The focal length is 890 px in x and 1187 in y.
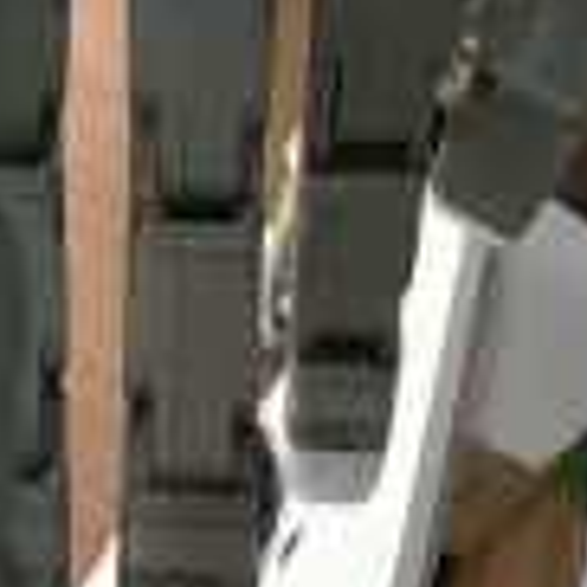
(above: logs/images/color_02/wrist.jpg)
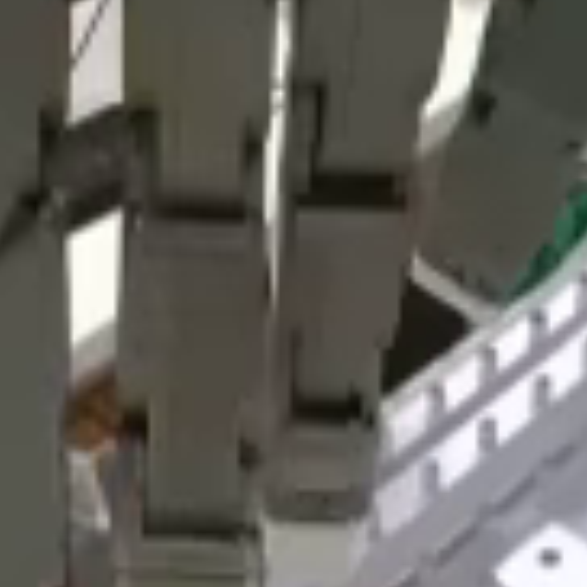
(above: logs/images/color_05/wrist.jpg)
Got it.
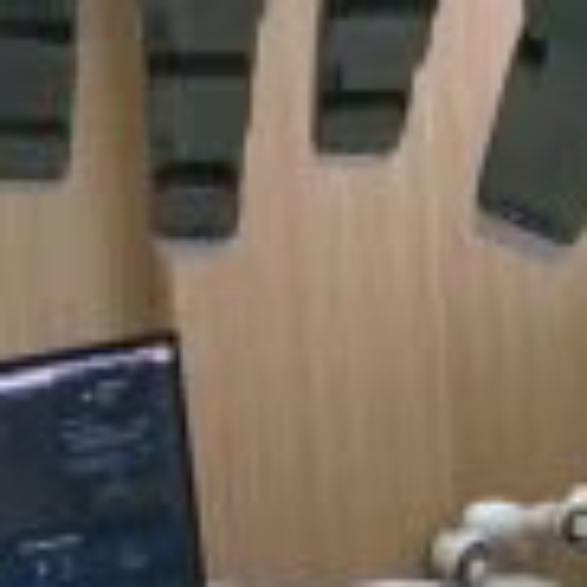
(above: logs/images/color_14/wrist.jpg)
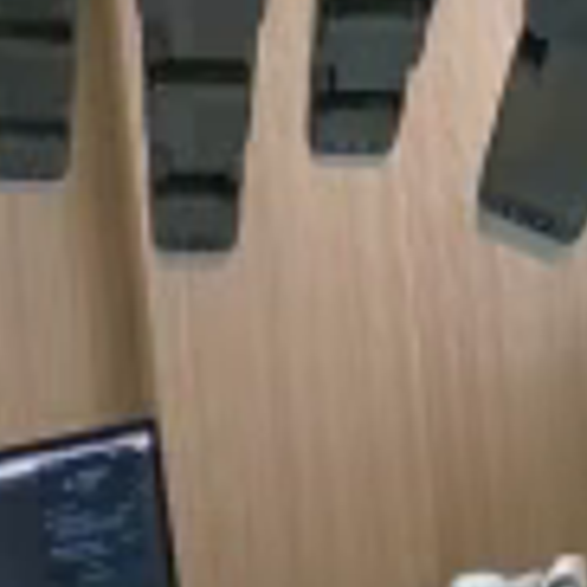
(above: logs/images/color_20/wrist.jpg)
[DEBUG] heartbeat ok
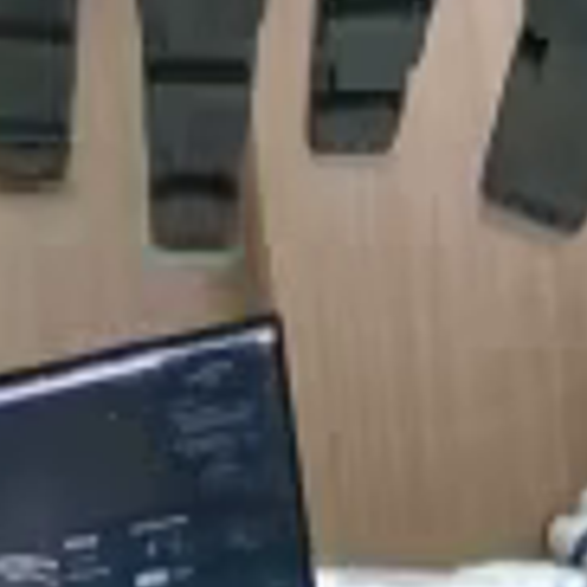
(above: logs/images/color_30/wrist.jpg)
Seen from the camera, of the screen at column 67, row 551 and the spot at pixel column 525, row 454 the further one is the spot at pixel column 525, row 454.
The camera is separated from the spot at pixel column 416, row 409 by 260.6 cm.
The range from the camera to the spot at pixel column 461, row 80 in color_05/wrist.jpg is 73.2 cm.
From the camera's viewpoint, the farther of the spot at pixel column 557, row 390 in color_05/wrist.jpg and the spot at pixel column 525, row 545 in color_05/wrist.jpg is the spot at pixel column 557, row 390 in color_05/wrist.jpg.
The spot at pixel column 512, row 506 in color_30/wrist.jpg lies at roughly 267.9 cm from the camera.
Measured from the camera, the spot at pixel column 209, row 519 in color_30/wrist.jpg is 95.1 cm away.
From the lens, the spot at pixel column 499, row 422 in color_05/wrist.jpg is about 32.1 cm away.
